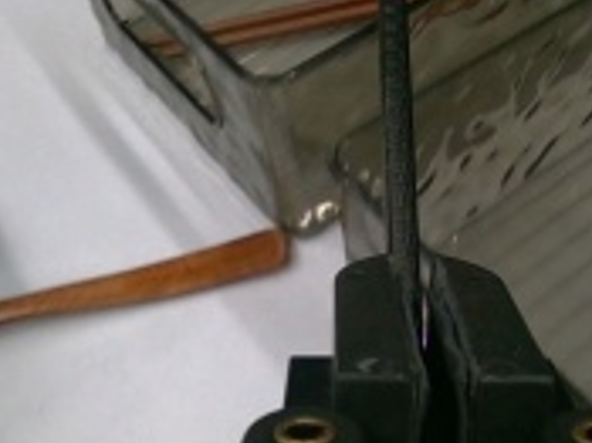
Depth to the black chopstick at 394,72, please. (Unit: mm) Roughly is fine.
119 millimetres
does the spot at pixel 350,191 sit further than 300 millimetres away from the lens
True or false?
false
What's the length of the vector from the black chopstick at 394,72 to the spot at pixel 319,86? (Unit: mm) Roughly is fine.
91 millimetres
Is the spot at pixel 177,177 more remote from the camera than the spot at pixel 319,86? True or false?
true
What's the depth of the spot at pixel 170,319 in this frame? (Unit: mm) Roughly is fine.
248 millimetres
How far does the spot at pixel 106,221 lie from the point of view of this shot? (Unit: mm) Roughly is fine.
277 millimetres
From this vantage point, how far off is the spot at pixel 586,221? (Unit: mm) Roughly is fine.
250 millimetres
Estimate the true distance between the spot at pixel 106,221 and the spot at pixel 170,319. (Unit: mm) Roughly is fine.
52 millimetres
